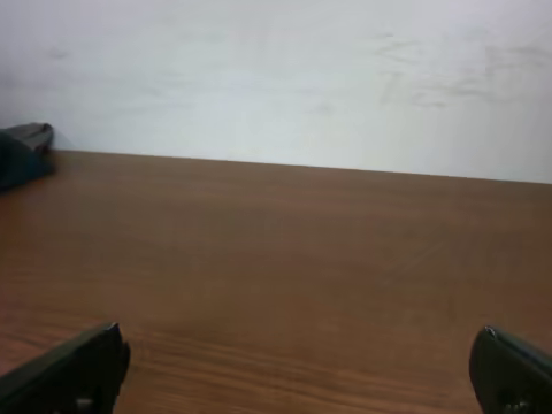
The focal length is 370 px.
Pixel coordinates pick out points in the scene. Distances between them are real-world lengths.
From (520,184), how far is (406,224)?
23.5cm

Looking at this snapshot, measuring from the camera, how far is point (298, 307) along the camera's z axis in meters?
0.345

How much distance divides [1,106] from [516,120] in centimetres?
88.8

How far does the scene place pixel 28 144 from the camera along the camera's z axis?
2.156ft

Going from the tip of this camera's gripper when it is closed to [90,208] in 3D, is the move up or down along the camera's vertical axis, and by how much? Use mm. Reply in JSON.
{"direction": "up", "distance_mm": 32}

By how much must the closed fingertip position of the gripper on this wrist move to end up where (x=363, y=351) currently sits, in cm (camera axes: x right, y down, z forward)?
(6.6, 8.2, 20.4)

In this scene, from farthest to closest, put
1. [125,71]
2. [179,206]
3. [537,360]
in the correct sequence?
[125,71]
[179,206]
[537,360]

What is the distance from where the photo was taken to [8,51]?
0.665m

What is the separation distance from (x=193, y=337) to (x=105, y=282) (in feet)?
0.424

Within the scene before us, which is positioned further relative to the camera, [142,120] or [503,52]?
[142,120]

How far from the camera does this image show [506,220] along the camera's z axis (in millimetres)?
465

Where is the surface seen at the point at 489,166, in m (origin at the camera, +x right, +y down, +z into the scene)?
(0.334, -0.064, 0.563)

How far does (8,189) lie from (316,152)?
0.480 metres

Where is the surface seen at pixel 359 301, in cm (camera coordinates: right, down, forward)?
(7.9, 8.9, 34.7)

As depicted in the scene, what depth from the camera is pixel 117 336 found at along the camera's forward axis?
9.5cm

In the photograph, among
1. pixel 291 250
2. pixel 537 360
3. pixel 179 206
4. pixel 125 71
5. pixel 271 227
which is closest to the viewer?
pixel 537 360

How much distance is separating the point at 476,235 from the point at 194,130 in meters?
0.469

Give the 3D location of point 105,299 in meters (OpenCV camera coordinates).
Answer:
(-0.163, 0.089, 0.366)

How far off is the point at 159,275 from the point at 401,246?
0.269 m

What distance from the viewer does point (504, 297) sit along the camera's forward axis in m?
0.343

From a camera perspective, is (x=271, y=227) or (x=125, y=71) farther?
(x=125, y=71)

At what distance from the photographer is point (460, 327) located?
315mm

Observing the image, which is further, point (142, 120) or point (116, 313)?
point (142, 120)

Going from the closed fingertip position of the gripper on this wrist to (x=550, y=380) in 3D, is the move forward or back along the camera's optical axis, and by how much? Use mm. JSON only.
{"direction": "back", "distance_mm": 30}

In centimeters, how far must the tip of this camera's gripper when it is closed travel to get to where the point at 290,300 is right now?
26.4

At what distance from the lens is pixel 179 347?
312 millimetres

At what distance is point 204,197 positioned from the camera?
0.546 m
